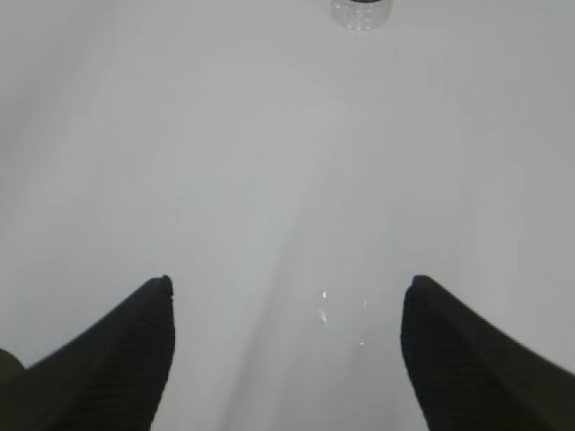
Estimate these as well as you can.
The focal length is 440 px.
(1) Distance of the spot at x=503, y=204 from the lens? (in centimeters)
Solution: 36.3
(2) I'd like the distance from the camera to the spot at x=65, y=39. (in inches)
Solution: 18.2
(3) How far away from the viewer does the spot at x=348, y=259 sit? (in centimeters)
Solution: 34.4
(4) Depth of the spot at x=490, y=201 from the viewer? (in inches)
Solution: 14.4
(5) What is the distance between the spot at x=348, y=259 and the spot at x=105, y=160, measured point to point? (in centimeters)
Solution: 22.8
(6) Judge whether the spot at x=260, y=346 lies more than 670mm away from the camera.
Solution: No.
